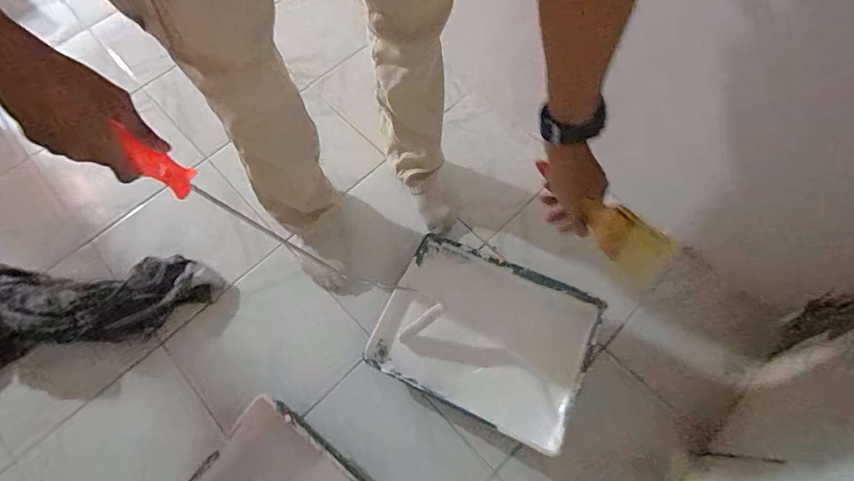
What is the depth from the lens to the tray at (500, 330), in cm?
78.0
